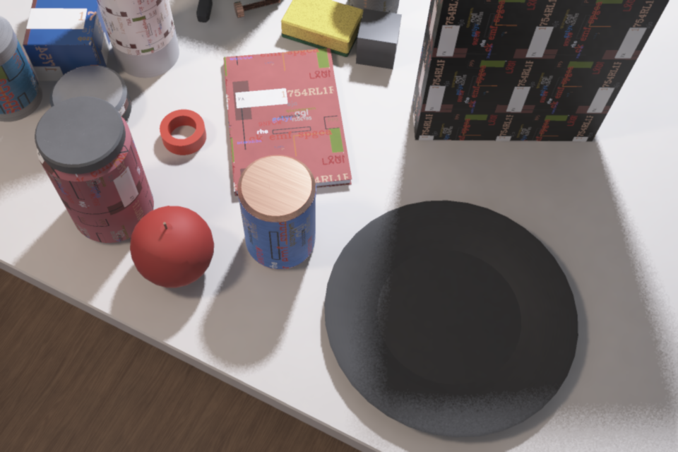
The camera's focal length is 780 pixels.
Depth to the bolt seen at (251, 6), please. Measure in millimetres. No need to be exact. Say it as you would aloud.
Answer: nine hundred seventy-one millimetres
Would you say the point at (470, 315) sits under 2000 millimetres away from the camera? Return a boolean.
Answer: true
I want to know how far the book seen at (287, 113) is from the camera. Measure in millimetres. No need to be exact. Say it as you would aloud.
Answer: eight hundred ninety-four millimetres
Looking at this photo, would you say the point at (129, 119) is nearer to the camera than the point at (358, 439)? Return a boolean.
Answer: false
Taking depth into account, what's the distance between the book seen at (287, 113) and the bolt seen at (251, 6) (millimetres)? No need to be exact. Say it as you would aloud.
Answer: one hundred seventy-one millimetres
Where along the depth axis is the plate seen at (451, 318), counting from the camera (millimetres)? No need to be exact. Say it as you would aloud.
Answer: seven hundred eighty-six millimetres
